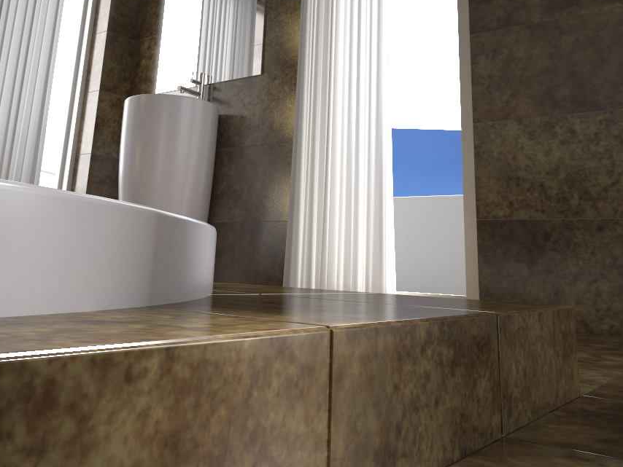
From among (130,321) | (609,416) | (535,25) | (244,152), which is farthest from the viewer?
(244,152)

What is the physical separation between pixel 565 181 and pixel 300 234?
3.56ft

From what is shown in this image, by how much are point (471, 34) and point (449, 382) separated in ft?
6.69

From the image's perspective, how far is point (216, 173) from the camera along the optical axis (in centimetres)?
312

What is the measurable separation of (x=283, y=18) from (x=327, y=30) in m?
0.32

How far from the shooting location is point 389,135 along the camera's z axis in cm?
254

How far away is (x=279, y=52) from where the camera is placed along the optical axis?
2936 mm

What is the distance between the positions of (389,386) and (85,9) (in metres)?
3.60

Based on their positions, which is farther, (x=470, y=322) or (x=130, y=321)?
(x=470, y=322)

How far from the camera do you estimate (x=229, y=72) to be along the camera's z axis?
122 inches

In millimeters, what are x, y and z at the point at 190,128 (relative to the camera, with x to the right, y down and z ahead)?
(-551, -471, 2837)

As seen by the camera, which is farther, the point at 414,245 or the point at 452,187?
the point at 452,187

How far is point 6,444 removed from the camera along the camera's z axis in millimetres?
273

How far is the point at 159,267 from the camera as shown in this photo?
601 mm

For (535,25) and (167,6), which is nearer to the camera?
(535,25)

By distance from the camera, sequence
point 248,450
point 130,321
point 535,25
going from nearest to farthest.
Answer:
point 248,450 → point 130,321 → point 535,25

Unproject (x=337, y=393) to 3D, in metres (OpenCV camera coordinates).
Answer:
(0.02, 0.11, 0.47)

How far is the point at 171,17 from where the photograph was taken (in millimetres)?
3407

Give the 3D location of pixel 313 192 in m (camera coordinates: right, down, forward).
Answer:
(0.01, -0.17, 2.71)

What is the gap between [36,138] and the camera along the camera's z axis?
3059mm

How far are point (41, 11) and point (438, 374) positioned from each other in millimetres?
3134

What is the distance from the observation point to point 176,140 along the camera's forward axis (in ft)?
9.20

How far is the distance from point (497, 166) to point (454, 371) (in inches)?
70.8
